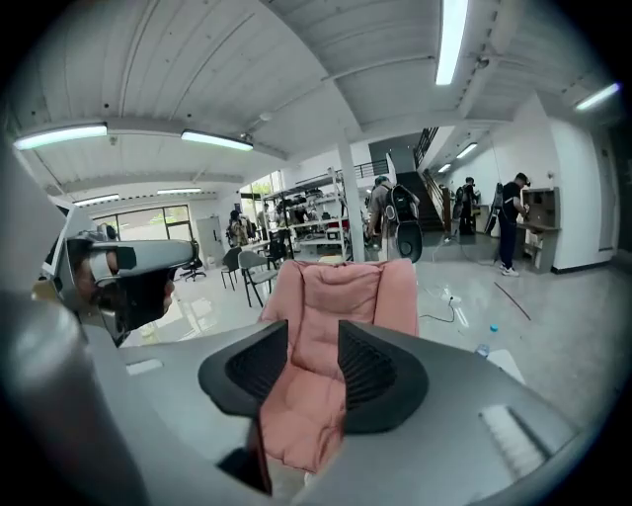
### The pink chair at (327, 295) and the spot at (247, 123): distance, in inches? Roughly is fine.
111 in

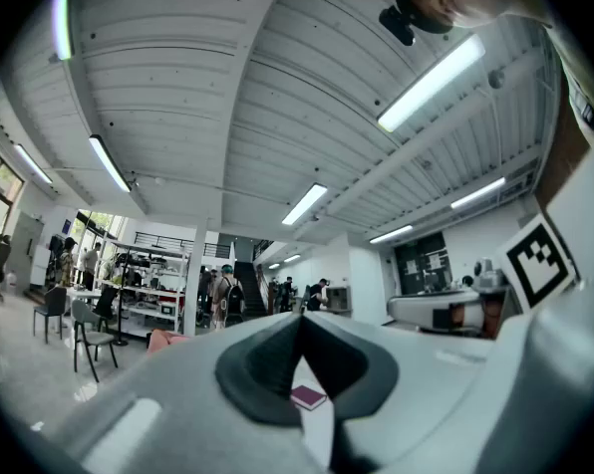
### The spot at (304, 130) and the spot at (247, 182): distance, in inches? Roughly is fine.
50 in

